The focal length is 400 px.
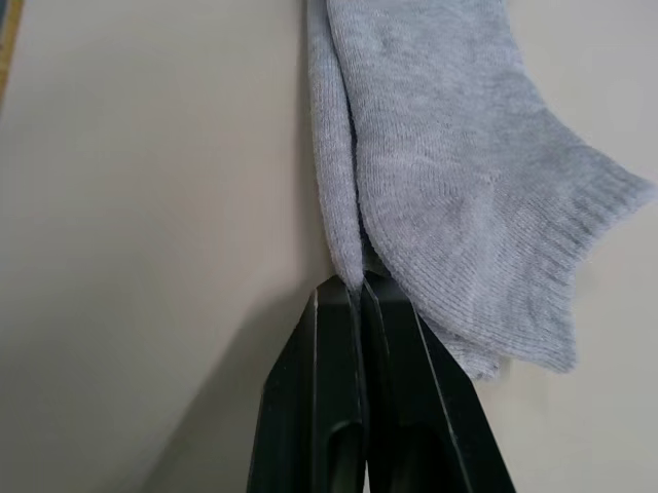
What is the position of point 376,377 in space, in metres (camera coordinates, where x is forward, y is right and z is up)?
(0.066, 0.008, -0.022)

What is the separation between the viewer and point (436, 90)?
119 millimetres

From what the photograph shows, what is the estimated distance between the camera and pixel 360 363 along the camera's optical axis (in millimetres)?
68

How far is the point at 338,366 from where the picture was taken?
0.063 metres

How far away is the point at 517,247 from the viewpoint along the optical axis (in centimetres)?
9.9

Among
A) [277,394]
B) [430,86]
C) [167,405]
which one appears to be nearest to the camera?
[277,394]

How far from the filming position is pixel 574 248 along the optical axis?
3.88 inches

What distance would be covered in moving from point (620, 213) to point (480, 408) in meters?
0.072

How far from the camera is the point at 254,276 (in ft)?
0.332

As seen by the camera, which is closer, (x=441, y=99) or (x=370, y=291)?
(x=370, y=291)

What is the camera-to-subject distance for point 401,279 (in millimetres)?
87

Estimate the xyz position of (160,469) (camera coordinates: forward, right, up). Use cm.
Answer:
(8.2, -3.4, -4.7)

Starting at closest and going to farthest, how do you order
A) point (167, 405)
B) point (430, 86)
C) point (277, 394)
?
1. point (277, 394)
2. point (167, 405)
3. point (430, 86)

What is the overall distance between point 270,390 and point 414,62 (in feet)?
0.337

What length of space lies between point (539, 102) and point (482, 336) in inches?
3.44

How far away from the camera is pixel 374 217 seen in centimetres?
9.2

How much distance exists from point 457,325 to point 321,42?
0.087 metres

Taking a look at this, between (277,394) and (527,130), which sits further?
(527,130)

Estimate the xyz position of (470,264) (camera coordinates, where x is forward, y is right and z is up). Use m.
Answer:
(0.092, 0.033, -0.005)

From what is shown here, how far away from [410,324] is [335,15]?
93 millimetres

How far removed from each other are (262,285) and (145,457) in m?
0.044

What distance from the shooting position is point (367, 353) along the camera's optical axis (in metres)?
0.072
